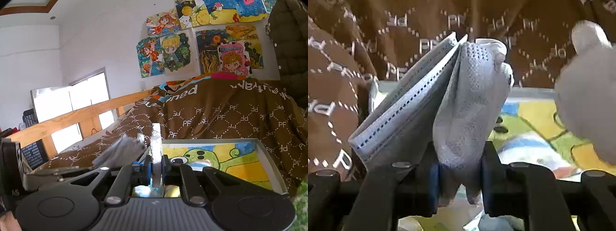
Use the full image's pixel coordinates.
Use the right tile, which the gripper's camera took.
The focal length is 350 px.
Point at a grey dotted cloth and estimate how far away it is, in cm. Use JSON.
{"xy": [475, 100], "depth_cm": 15.3}
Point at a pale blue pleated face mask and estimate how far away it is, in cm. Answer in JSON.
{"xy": [405, 114], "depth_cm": 14.9}
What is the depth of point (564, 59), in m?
0.617
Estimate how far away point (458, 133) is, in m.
0.139
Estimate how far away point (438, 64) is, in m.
0.165
